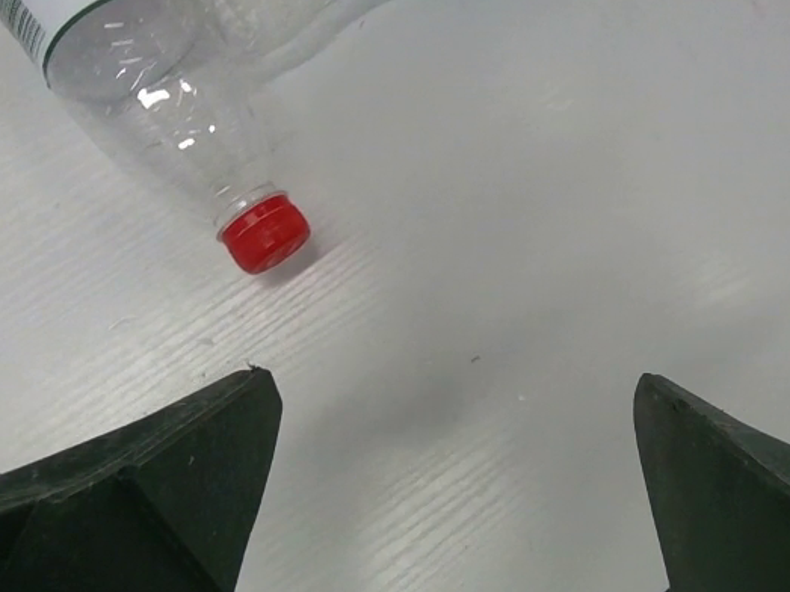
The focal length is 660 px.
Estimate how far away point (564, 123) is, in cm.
32.0
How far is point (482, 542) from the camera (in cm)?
29.9
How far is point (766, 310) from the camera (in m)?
0.33
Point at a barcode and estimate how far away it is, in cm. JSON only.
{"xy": [9, 8], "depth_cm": 23.1}
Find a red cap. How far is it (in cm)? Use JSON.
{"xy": [266, 234], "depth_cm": 25.0}
